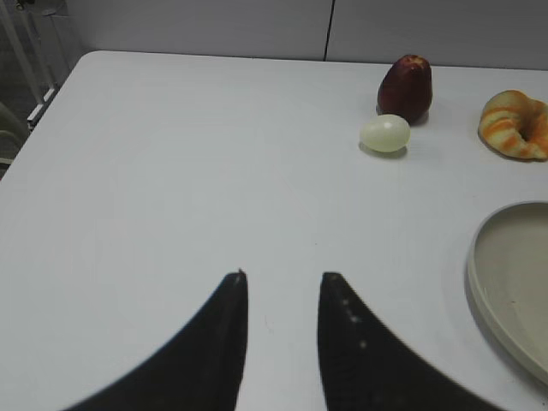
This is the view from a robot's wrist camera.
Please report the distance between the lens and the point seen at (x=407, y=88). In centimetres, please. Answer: 50.3 cm
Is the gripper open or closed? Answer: open
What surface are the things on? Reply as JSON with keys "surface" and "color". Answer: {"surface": "table", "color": "white"}
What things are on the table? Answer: a dark red fruit-like item, a pale green egg-shaped item, a croissant, a round beige dish
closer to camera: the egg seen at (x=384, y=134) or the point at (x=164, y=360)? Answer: the point at (x=164, y=360)
